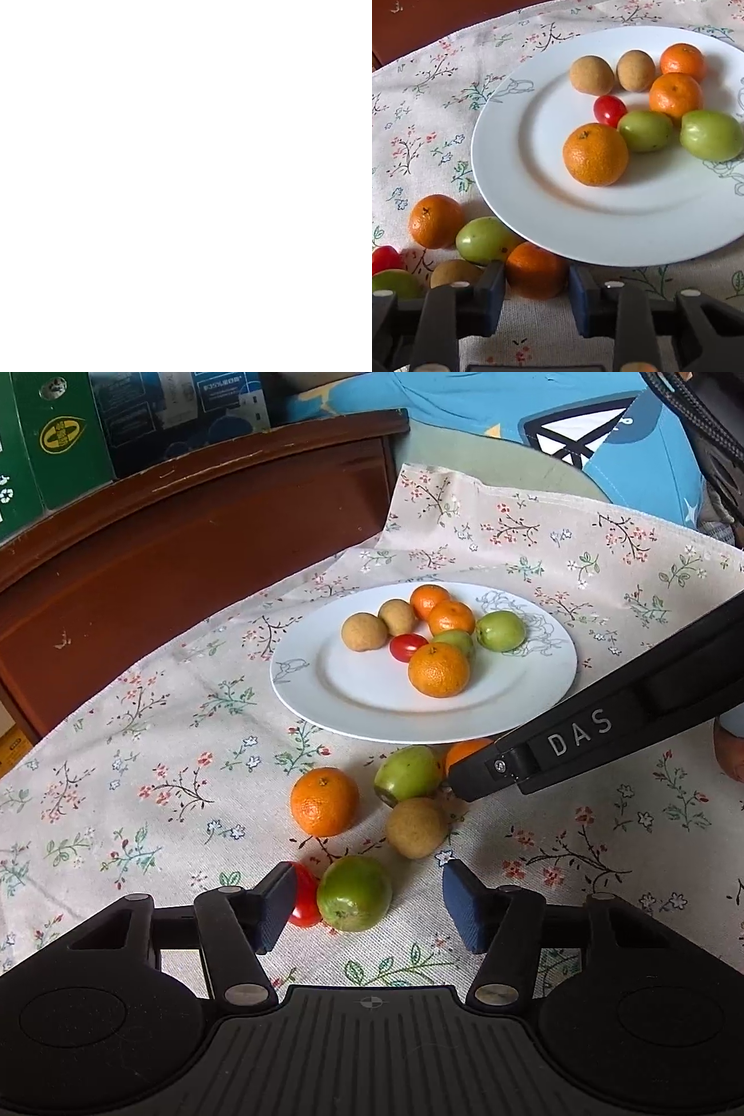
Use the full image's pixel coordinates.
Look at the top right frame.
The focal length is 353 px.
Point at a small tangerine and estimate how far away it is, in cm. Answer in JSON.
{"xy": [537, 271], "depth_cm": 15.0}
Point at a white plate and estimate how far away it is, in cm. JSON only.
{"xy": [634, 229], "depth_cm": 16.1}
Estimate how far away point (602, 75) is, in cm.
22.0
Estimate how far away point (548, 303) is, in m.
0.166
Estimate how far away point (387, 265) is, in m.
0.198
